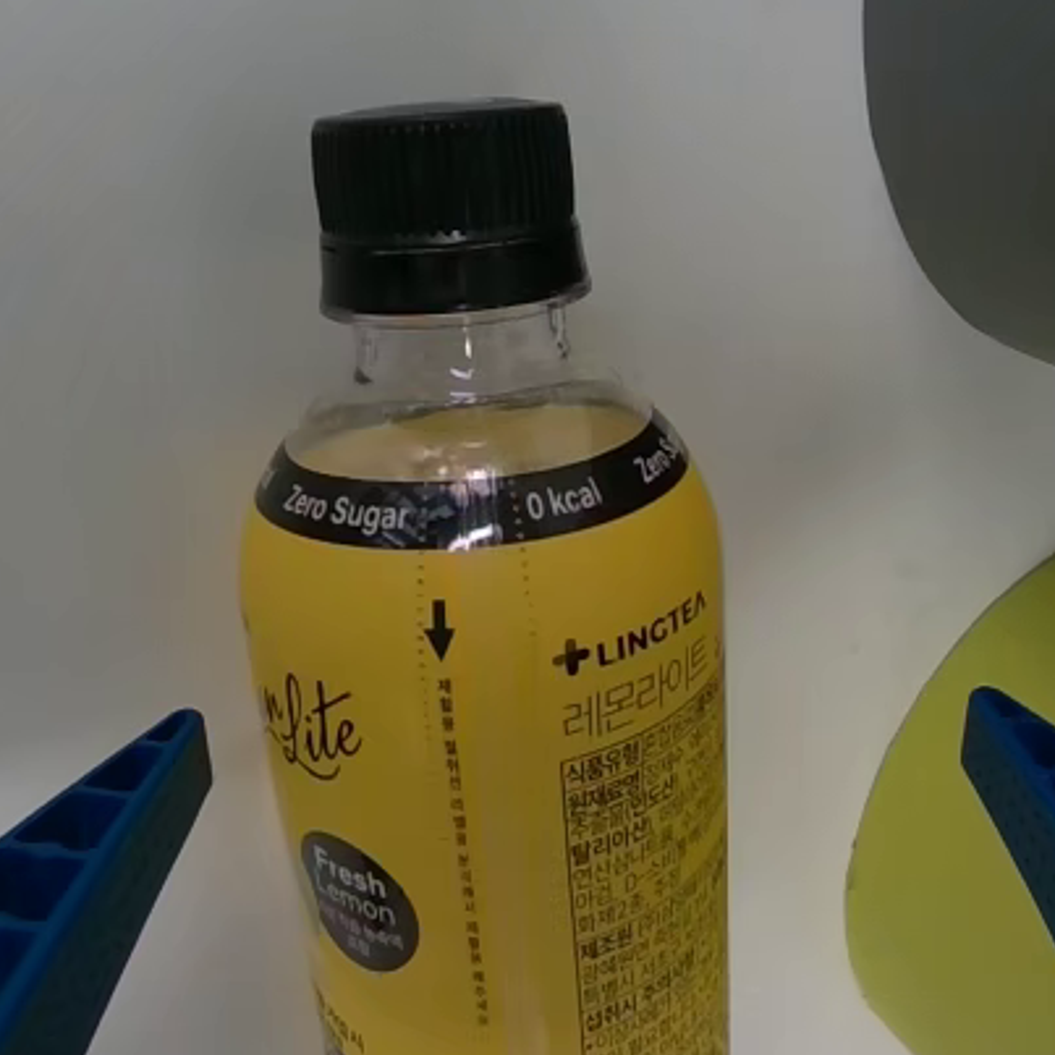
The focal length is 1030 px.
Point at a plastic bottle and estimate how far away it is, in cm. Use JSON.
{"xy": [503, 825], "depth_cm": 11.5}
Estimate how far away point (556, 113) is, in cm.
11.6
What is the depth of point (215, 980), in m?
0.17
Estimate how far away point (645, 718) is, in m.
0.12
